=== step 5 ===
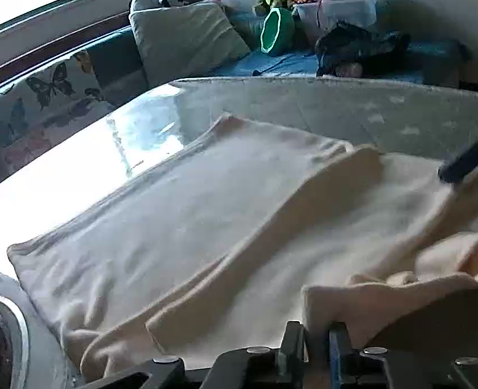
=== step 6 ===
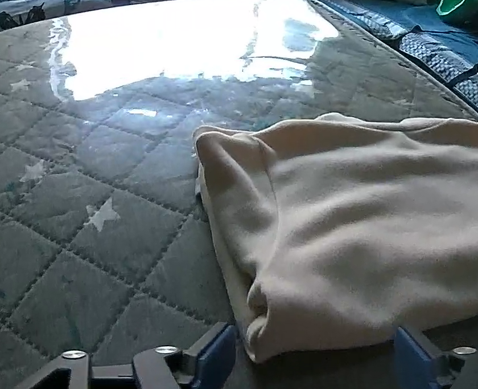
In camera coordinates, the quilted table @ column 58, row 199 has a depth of ten inches.
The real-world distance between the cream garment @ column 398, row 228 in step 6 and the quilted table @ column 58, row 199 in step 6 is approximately eight inches.
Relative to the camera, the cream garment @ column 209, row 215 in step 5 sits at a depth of thirteen inches.
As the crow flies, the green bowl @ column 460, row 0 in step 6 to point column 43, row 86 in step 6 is seventy-six inches.
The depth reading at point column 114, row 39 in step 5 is eighty-two inches.
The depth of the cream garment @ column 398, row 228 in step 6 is nine inches.
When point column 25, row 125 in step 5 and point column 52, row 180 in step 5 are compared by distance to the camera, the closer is point column 52, row 180 in step 5.
